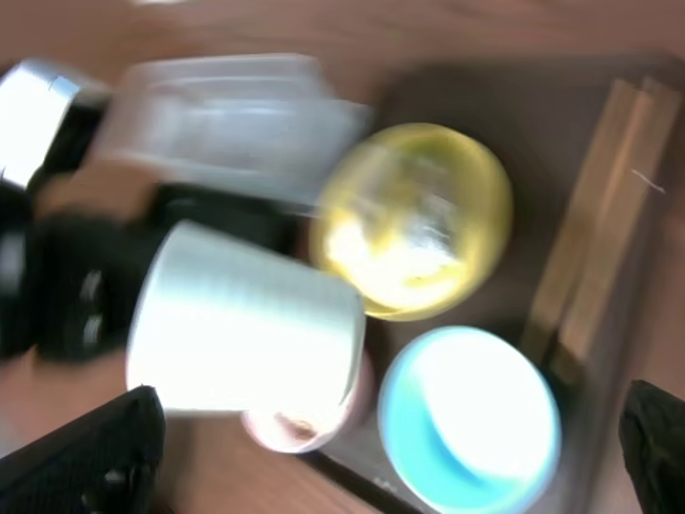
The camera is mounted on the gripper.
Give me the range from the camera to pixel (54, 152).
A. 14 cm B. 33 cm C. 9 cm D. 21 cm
D. 21 cm
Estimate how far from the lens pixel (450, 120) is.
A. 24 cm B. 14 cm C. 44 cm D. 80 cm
C. 44 cm
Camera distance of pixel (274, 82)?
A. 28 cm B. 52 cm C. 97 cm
B. 52 cm
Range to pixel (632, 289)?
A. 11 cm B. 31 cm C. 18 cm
B. 31 cm
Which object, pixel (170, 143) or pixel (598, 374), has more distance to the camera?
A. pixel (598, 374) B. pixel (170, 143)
B. pixel (170, 143)
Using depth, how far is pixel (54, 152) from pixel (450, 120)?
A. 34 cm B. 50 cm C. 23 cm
A. 34 cm
